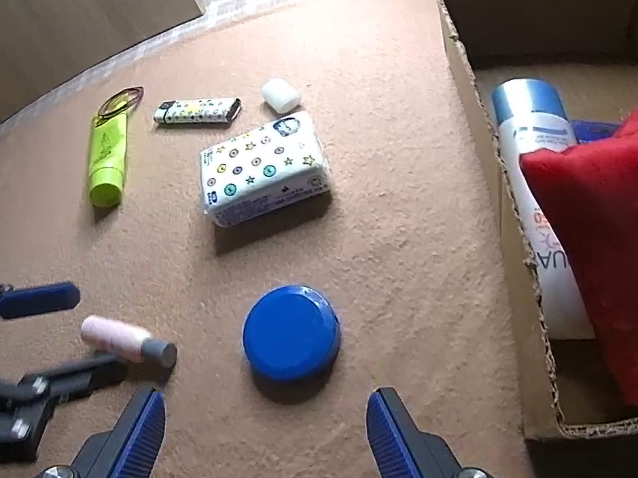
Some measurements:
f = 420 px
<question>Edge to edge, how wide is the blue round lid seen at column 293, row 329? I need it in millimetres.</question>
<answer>49 mm.</answer>
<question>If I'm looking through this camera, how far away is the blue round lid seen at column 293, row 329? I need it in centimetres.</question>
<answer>20.7 cm.</answer>
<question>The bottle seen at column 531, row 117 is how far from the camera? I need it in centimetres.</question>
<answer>17.2 cm.</answer>
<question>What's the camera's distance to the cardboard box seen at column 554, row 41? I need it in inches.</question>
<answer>8.0 in.</answer>
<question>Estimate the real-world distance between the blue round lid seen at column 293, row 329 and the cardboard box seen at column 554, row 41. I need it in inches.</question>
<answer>10.6 in.</answer>
